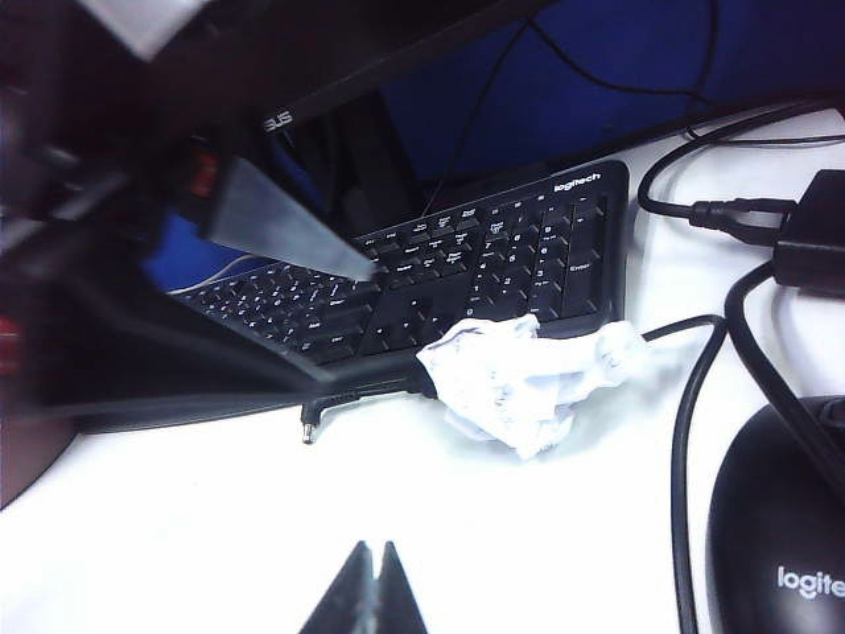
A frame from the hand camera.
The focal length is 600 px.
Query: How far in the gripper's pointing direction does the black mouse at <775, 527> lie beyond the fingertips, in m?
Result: approximately 0.040 m
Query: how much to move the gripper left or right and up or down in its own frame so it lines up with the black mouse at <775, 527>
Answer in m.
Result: 0.094 m to the right / 0.042 m down
